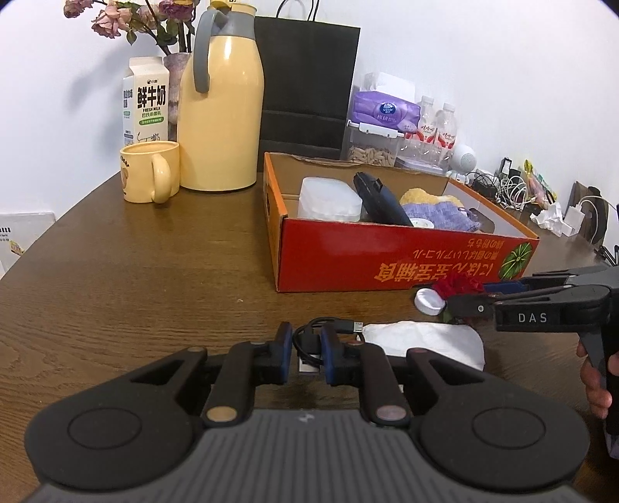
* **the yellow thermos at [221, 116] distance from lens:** 374 mm
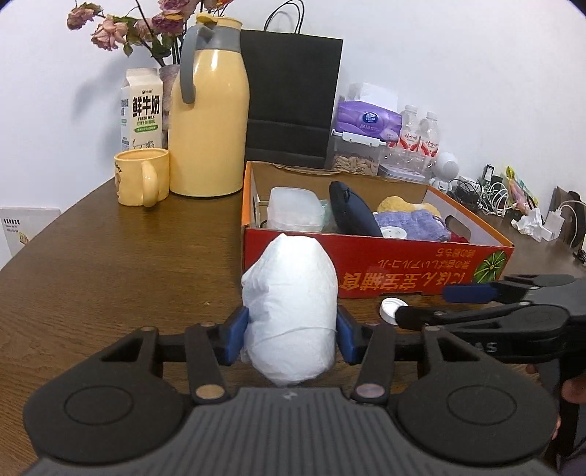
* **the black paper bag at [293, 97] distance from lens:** 500 mm
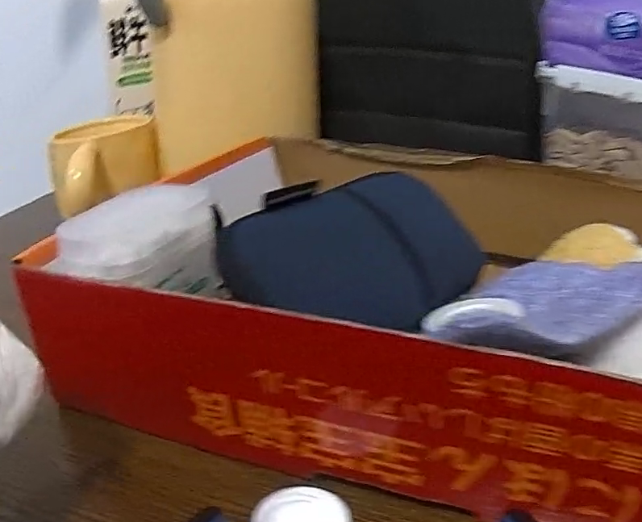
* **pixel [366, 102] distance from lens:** 552 mm
